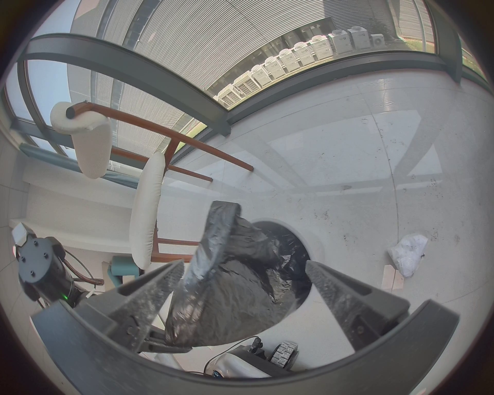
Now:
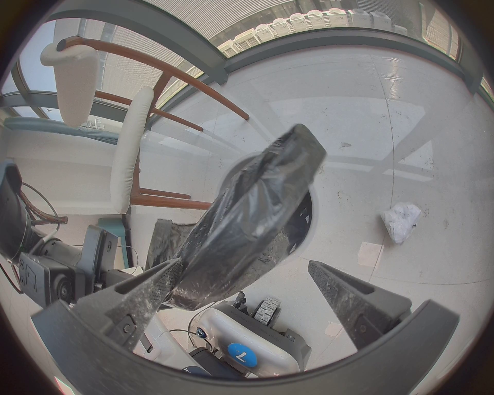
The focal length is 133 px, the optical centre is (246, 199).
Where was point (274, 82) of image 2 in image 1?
[272, 132]
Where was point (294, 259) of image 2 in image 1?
[308, 304]
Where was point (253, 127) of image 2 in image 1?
[259, 176]
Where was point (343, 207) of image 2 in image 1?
[350, 249]
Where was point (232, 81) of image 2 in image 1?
[235, 132]
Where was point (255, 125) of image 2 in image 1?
[261, 174]
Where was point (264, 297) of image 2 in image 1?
[281, 341]
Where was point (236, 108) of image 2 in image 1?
[241, 163]
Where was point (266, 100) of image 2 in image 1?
[267, 150]
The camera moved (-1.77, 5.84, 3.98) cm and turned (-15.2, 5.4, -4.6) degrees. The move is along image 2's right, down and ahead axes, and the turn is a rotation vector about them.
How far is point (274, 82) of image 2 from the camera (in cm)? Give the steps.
Same point in image 1: (272, 132)
Lens distortion: too large to triangulate
Depth by eye ≈ 48.4 cm
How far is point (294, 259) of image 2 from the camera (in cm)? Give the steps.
Same point in image 1: (308, 304)
Lens distortion: too large to triangulate
Depth by eye ≈ 43.2 cm
